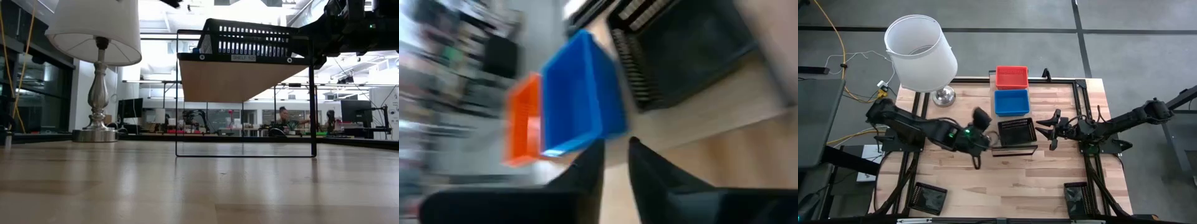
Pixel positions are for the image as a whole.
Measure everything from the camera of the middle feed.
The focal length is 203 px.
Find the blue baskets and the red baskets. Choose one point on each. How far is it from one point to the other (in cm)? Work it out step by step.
Blue baskets: pixel (579, 93), depth: about 34.0 cm
Red baskets: pixel (524, 118), depth: about 42.8 cm
Gap in the image plane: about 13.5 cm
Depth gap = 42.8 - 34.0 = 8.8 cm
Total distance = sqrt(gap in the image plane^2 + depth gap^2) = sqrt(13.5^2 + 8.8^2) = 16.1 cm
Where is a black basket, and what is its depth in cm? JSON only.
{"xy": [679, 50], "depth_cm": 23.9}
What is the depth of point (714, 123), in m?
0.198
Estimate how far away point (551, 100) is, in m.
0.326
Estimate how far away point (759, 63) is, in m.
0.177
